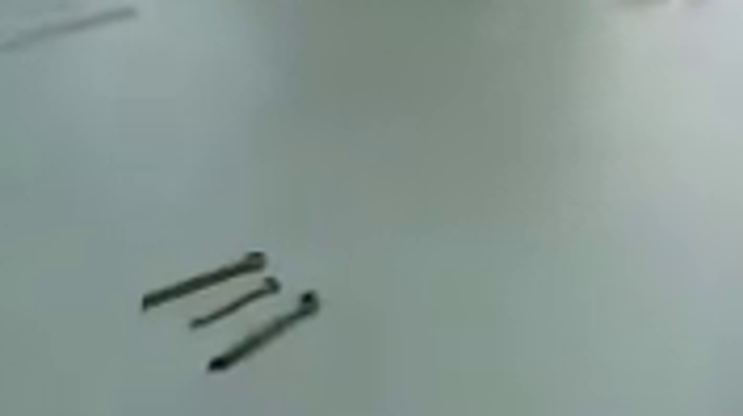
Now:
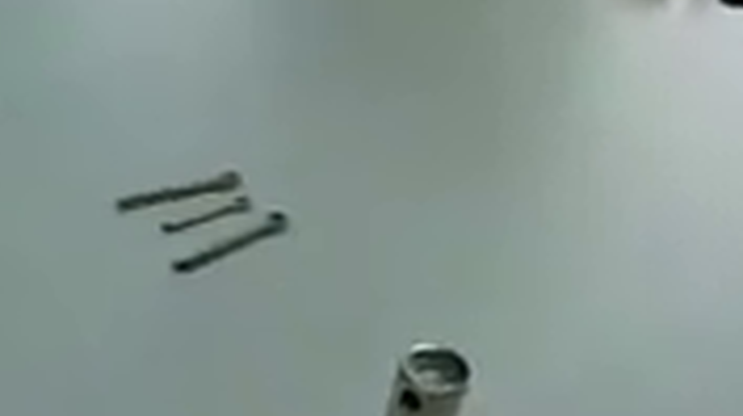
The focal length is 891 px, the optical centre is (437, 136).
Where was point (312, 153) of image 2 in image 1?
[333, 215]
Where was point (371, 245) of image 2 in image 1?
[407, 314]
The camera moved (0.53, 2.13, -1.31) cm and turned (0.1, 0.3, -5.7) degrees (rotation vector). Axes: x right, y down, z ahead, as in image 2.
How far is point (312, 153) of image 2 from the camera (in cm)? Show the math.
Match in image 1: (333, 215)
Lens distortion: small
With the camera's turn undone = (333, 215) rotated by (-0.1, -0.3, 5.7) degrees = (321, 206)
Shift in y = 206 - 153 = 53 px
Pixels from centre = 206 - 136 = 70 px
Depth = (focal length * move down - pixels from centre * move ahead) / shift = (891 * 2.13 - 70 * (-1.31)) / 53 = (1897.83 - (-91.7)) / 53 = 1989.53 / 53 = 37.5 cm
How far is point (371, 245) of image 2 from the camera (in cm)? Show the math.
Match in image 1: (407, 314)
Lens distortion: small
With the camera's turn undone = (407, 314) rotated by (-0.1, -0.3, 5.7) degrees = (385, 312)
Shift in y = 312 - 245 = 67 px
Pixels from centre = 312 - 136 = 176 px
Depth = (focal length * move down - pixels from centre * move ahead) / shift = (891 * 2.13 - 176 * (-1.31)) / 67 = (1897.83 - (-230.56)) / 67 = 2128.39 / 67 = 31.8 cm
